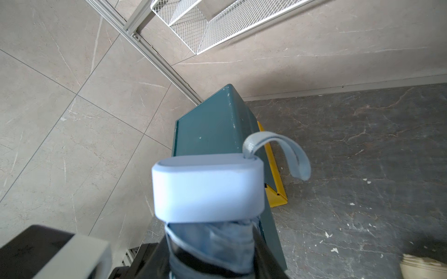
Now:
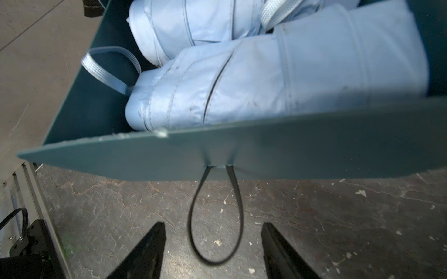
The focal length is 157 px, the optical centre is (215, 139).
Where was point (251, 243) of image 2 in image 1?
out of view
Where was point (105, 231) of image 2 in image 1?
out of view
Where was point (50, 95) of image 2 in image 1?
[134, 205]
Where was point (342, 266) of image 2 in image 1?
out of view
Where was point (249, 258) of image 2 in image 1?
out of view
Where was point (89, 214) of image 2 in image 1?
out of view
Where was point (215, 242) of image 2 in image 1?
out of view
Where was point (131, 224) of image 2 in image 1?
out of view
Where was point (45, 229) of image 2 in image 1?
out of view
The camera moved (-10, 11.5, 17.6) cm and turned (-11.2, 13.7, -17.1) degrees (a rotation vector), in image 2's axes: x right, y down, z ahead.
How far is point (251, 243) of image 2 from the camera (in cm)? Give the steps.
Match in image 1: out of view, so can't triangulate
Depth ≈ 21.0 cm
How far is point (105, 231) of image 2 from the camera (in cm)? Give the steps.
Match in image 1: out of view, so can't triangulate
Depth ≈ 27.6 cm
